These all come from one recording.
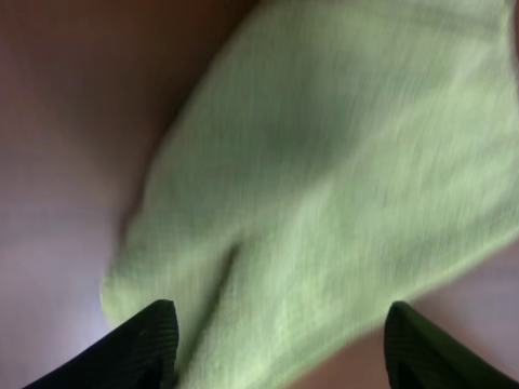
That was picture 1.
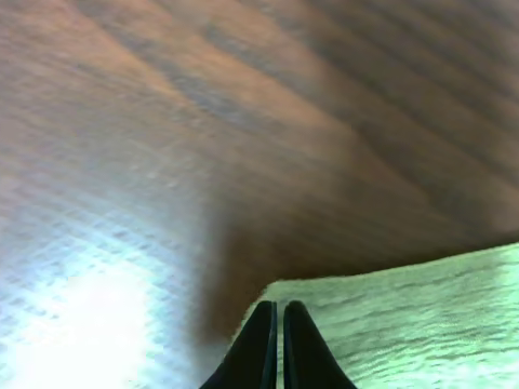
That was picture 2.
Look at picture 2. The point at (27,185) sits 109 mm from the camera.
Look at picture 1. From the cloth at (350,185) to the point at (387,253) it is 54 mm.
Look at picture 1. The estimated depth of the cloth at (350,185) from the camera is 200 mm.
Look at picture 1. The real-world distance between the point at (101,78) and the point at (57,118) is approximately 25 mm.
